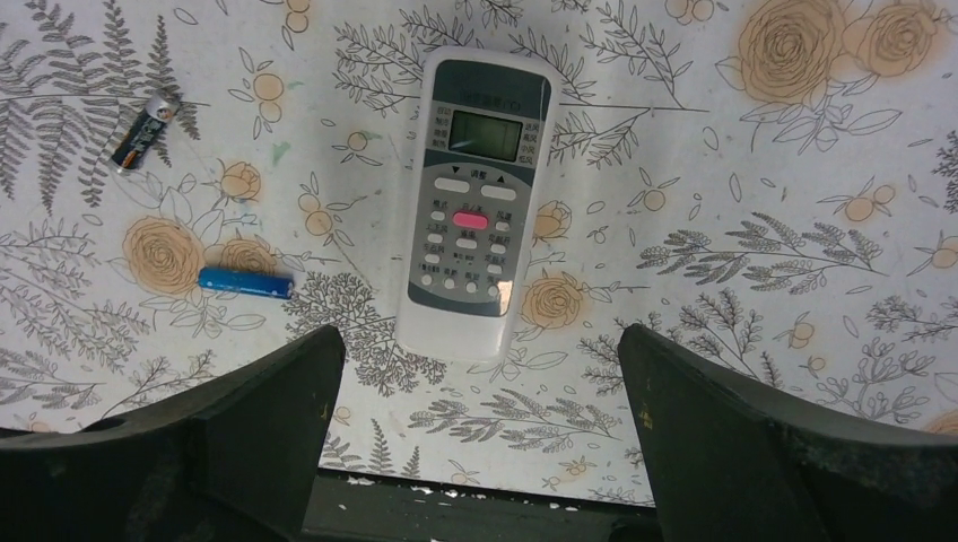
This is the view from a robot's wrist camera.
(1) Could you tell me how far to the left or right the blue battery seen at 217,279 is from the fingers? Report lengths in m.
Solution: left 0.12
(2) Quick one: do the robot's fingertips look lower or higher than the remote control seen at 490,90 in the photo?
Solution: lower
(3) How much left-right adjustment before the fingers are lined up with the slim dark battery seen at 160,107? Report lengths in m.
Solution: left 0.14
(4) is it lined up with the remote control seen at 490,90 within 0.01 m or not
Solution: no
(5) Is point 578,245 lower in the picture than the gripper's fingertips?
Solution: no
